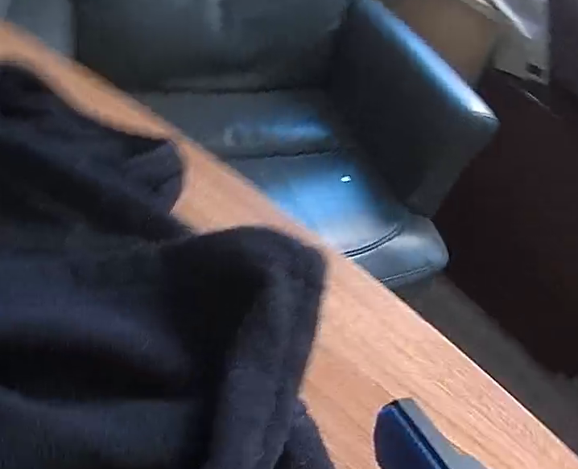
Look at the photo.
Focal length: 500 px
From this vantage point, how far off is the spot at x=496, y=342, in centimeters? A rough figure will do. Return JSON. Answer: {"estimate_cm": 128}
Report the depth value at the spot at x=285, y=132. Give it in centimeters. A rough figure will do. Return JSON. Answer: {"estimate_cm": 91}
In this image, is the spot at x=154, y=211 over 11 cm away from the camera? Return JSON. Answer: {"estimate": true}
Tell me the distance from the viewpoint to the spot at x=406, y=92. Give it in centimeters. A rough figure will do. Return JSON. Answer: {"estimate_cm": 86}
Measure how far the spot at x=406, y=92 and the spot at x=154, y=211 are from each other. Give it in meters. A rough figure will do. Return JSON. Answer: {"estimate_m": 0.70}
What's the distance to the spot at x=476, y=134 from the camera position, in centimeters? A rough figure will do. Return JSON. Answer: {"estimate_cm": 77}
